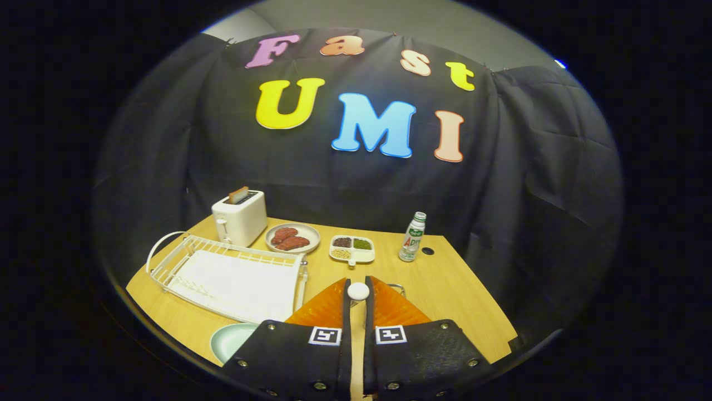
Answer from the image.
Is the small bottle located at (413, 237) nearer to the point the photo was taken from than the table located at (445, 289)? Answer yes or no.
no
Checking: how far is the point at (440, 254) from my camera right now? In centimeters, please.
68 cm
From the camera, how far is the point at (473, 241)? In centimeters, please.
86 cm
